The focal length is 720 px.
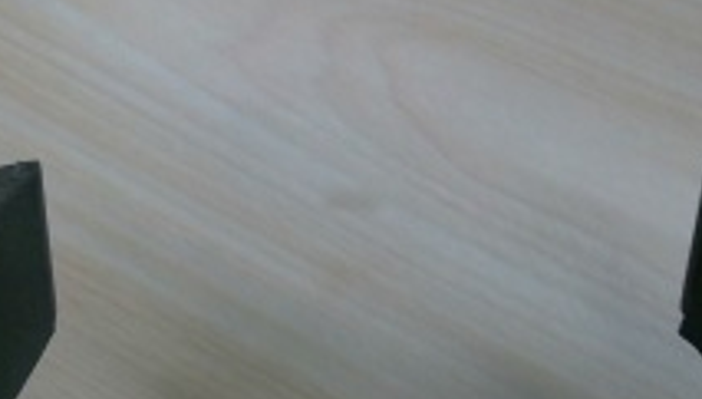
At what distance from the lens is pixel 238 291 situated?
0.417 ft

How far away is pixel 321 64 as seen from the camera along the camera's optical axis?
0.147 m

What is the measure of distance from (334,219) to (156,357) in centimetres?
4.0

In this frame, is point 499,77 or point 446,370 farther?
point 499,77

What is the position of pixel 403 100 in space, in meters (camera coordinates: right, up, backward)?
(0.010, 0.020, -0.145)

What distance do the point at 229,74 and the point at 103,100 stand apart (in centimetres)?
2.6

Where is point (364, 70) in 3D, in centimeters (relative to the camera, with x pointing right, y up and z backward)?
(0.3, 2.7, -14.7)

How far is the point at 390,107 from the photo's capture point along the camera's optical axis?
144 mm

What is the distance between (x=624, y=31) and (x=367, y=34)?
0.179 feet

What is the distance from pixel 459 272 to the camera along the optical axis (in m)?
0.130

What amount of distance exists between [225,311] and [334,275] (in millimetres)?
20

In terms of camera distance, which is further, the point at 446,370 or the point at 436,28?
the point at 436,28

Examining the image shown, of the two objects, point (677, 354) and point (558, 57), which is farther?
point (558, 57)

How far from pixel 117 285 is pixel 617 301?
3.45 inches

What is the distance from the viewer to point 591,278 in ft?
0.428

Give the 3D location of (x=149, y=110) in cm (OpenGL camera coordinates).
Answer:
(-4.1, 1.8, -14.2)

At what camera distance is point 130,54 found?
0.147 m

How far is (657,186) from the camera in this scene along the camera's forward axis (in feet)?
0.455

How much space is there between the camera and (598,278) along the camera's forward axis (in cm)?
13.0

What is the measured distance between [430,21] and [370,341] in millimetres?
70

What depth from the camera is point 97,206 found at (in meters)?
0.133
